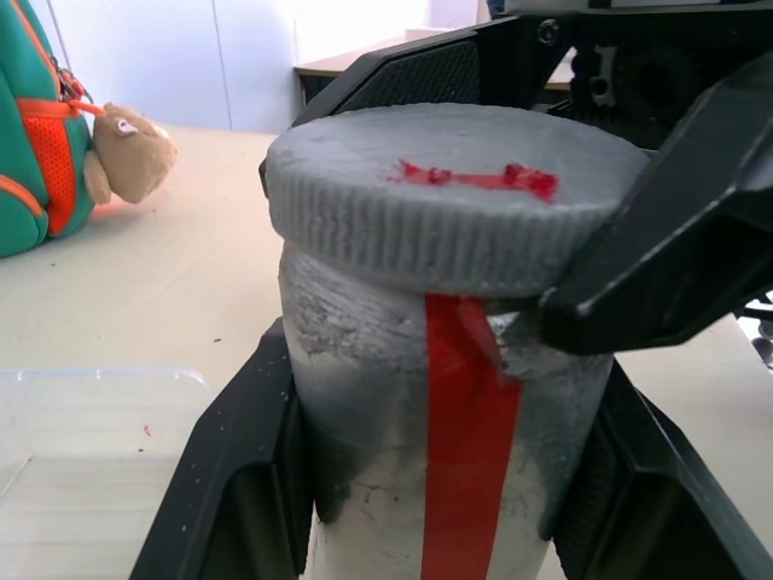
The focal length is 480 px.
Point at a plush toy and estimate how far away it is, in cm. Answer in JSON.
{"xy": [127, 152], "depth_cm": 40.6}
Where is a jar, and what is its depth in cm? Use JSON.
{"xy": [440, 483], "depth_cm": 6.0}
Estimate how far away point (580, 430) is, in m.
0.061
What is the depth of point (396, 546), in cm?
6.7
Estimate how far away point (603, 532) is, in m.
0.061
